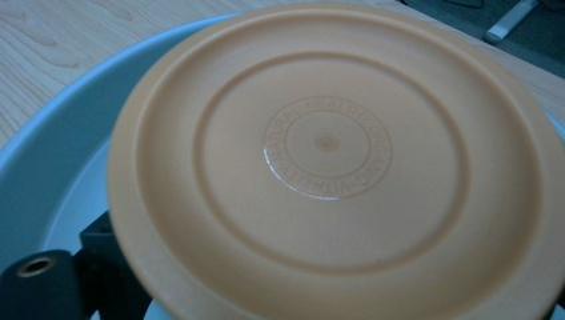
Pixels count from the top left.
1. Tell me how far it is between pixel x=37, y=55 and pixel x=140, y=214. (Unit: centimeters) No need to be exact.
around 23 centimeters
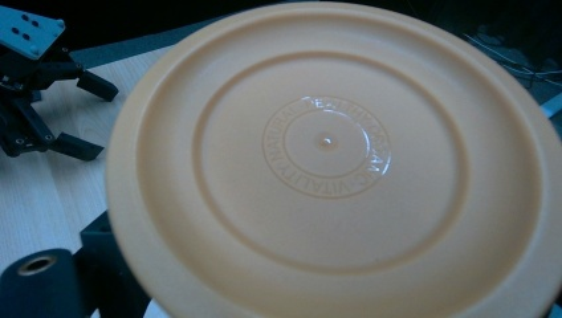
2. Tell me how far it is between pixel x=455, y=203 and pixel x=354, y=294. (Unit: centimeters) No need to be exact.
around 4 centimeters
